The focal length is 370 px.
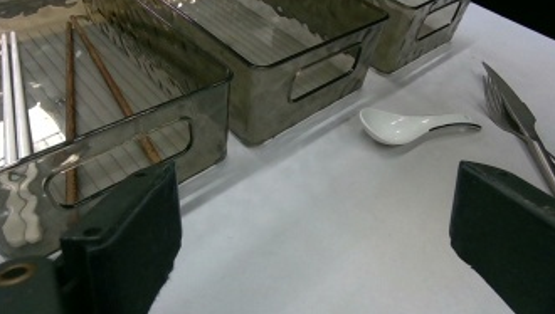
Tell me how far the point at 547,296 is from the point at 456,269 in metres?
0.192

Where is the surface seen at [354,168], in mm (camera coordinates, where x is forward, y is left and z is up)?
(290, -61, -9)

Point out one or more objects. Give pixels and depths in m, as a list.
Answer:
- white ceramic spoon (409, 123): 0.322 m

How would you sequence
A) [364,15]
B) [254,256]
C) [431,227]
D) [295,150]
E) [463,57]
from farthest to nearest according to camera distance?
1. [463,57]
2. [364,15]
3. [295,150]
4. [431,227]
5. [254,256]

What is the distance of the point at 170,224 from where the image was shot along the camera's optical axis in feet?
0.294

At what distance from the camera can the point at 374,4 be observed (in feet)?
1.153

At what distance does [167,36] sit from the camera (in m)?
0.277

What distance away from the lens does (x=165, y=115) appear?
207 millimetres

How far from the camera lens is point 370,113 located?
0.317m

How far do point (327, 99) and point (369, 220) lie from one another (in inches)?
4.72

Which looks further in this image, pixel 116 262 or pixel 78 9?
pixel 78 9

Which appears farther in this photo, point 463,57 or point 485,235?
point 463,57

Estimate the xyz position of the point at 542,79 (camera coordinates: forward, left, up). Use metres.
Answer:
(0.420, -0.314, 0.092)

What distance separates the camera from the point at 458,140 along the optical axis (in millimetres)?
330

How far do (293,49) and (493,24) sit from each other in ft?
1.044

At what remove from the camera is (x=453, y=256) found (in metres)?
0.246

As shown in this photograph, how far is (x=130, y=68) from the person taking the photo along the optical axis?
1.118ft

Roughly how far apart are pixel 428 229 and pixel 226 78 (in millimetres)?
176
